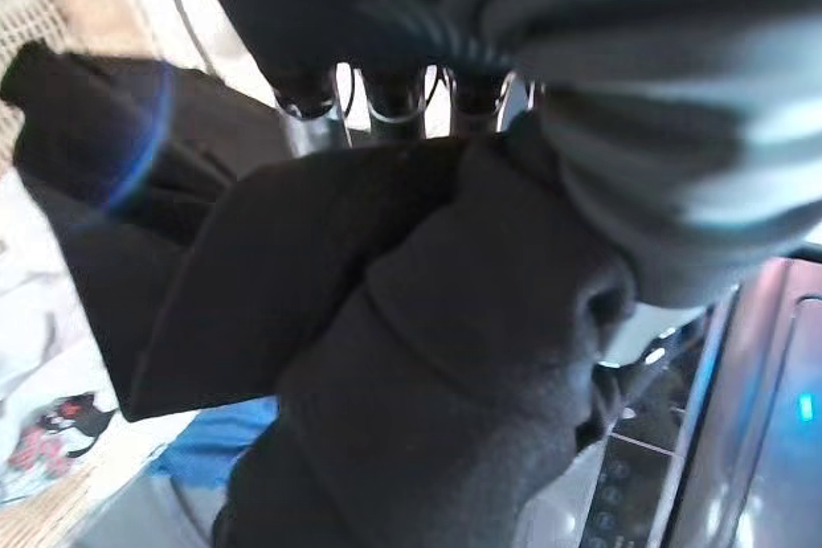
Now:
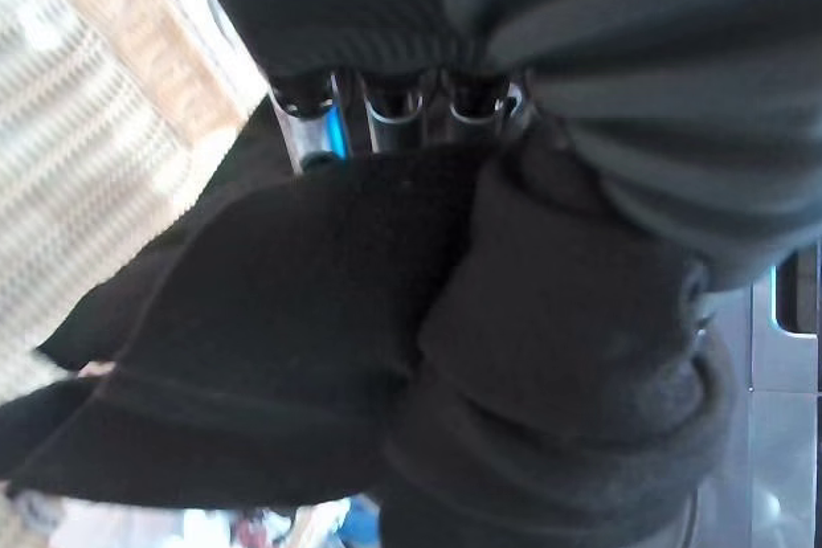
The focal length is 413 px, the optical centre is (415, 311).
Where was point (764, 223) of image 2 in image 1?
on the gripper
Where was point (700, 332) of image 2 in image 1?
on the gripper
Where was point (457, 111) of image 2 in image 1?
on the gripper
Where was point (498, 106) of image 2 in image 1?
on the gripper
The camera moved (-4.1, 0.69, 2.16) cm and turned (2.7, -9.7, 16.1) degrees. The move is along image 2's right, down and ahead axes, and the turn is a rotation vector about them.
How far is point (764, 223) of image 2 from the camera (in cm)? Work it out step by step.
Match in image 1: it moves with the camera, so can't triangulate
Depth by eye ≈ 6.2 cm
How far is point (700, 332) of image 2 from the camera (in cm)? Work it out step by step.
Match in image 1: it moves with the camera, so can't triangulate
Depth by eye ≈ 7.8 cm
